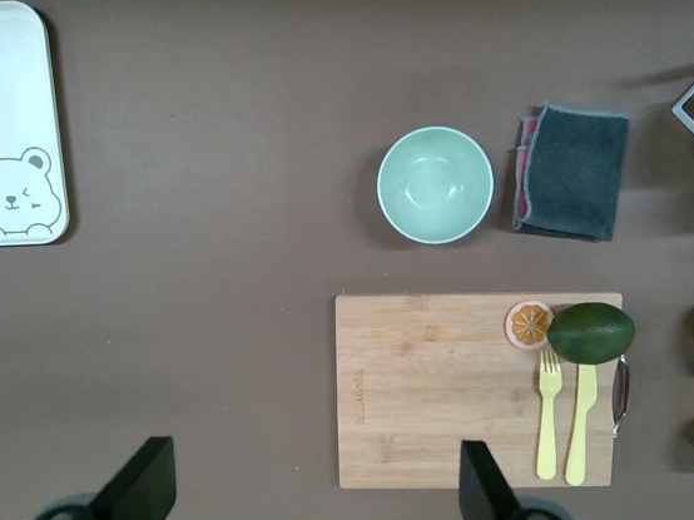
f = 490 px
Q1. depth from camera for the point at <595, 337>
Give it in m.
A1. Approximately 0.493 m.

Q2. Please tell me the depth of the point at <446, 483> as seen from the camera. Give it in m.
A2. Approximately 0.578 m.

Q3. Can you estimate how far the point at <595, 337> is from the point at <682, 495>? Give it in m.
A3. Approximately 0.276 m.

Q4. The point at <475, 308> — depth? Give it in m.
A4. Approximately 0.555 m.

Q5. What's the distance from my viewpoint to the point at <683, 374>? Give it in m.
A5. Approximately 0.565 m.

Q6. Estimate depth: the point at <13, 355>. Give it in m.
A6. Approximately 0.597 m.

Q7. Find the real distance, not the image one, between the point at <475, 308> and the point at <683, 374>. Give it in m.
A7. Approximately 0.267 m.

